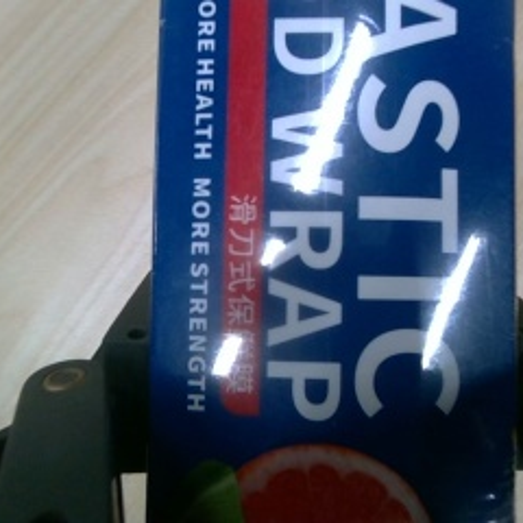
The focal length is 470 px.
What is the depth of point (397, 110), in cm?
6.1
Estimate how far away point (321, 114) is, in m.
0.061
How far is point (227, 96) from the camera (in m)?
0.061
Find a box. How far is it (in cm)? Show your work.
Position in the image: (334, 362)
Endpoints: (153, 261), (513, 261)
Size in pixels = 513 - 153 = 360 px
Actual size ≈ 4.6 cm
Depth = focal length × actual size / size in pixels = 470 × 4.6 / 360 = 6.0 cm
